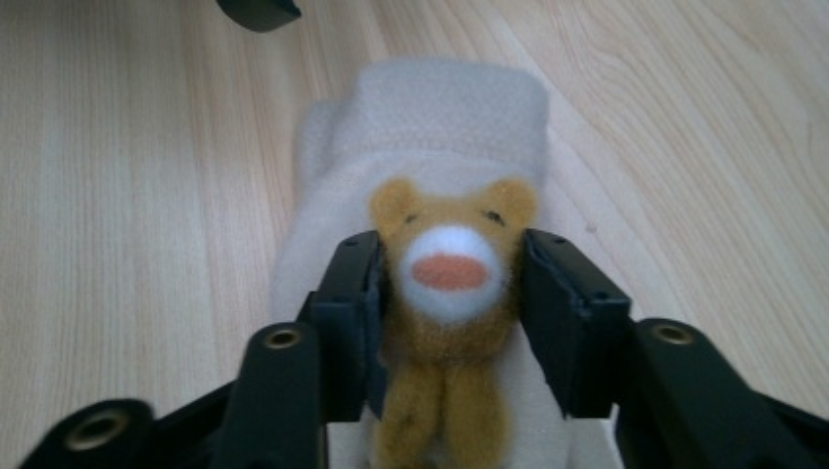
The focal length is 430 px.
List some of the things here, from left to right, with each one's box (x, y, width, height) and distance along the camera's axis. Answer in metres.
- black plastic part: [22, 399, 131, 70], 0.062 m
- black plastic part: [211, 322, 116, 147], 0.061 m
- beige knitted sock: [272, 59, 342, 410], 0.153 m
- black plastic part: [299, 231, 86, 191], 0.082 m
- black plastic part: [520, 229, 112, 189], 0.082 m
- black plastic part: [618, 319, 199, 150], 0.059 m

